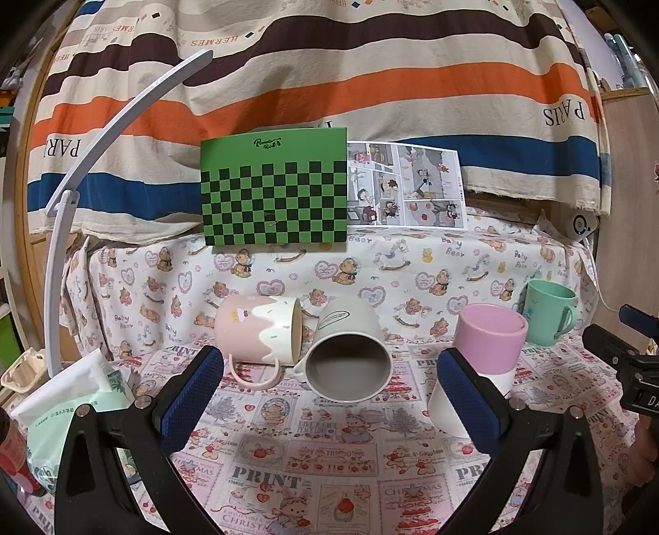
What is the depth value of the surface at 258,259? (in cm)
About 30.6 cm.
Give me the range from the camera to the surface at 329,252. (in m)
About 0.305 m.
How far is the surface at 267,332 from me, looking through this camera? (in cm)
About 25.3 cm.
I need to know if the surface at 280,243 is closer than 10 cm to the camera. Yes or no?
No.
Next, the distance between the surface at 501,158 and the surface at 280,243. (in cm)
About 39.7 cm.
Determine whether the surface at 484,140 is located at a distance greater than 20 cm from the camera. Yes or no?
Yes.
